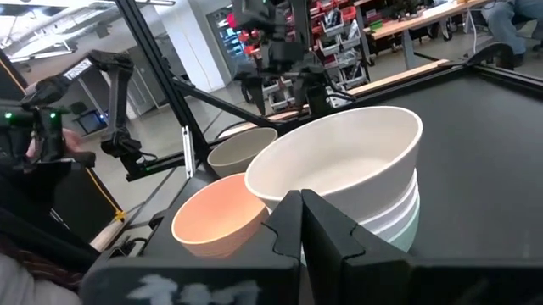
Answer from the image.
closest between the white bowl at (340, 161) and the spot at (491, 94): the white bowl at (340, 161)
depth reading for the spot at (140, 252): 47 cm
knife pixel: not in this picture
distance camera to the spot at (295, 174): 33 cm
